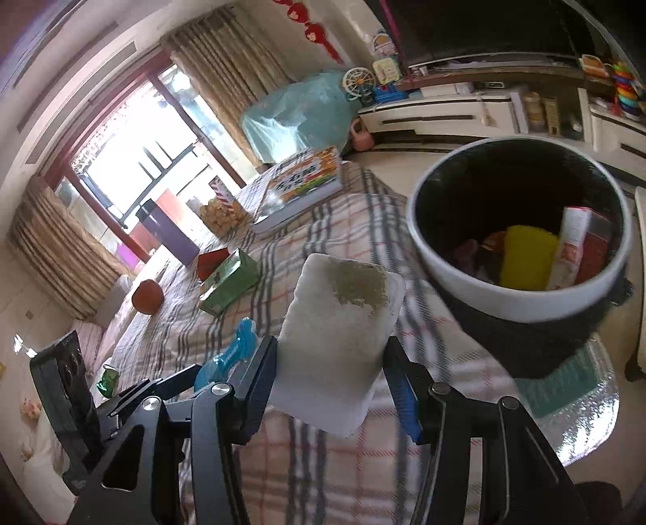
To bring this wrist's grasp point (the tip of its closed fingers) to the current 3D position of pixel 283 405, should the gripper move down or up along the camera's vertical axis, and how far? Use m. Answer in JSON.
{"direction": "down", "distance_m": 0.023}

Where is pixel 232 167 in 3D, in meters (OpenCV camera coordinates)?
(-1.026, -1.182, 2.343)

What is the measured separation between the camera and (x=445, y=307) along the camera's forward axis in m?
0.145

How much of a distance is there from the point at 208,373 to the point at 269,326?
0.083 meters

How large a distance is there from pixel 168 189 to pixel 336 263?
4031 millimetres

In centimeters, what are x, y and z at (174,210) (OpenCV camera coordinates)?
(-236.9, -103.2, 320.3)

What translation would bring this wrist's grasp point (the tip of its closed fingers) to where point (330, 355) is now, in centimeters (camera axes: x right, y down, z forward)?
(0.0, -0.4, -3.0)

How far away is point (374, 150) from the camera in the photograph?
1.665 m

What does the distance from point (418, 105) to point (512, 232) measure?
1356 mm

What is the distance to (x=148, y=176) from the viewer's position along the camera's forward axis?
2.813 m

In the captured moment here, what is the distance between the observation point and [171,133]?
107.11 inches

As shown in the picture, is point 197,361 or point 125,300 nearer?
point 197,361

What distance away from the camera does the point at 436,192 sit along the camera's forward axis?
0.712 feet

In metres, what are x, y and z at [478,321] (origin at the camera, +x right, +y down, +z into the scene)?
(0.098, 0.028, 0.139)

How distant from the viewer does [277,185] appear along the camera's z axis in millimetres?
441

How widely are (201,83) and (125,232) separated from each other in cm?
169.5

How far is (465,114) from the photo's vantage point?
929 mm

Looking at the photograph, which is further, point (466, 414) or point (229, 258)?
point (229, 258)

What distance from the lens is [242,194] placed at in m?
0.673

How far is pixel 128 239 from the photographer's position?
1962 millimetres

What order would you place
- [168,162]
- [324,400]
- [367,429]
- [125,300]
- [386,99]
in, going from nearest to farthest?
[324,400]
[367,429]
[386,99]
[125,300]
[168,162]

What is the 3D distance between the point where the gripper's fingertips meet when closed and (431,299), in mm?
70

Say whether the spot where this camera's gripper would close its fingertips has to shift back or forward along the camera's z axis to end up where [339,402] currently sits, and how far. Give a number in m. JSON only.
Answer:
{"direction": "back", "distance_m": 0.034}

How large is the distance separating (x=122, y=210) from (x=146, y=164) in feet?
2.575

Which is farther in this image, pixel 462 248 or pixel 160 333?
pixel 160 333

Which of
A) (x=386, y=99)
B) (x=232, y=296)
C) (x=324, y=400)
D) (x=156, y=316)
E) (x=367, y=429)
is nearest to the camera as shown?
(x=324, y=400)

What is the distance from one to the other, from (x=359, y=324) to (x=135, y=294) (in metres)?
0.615
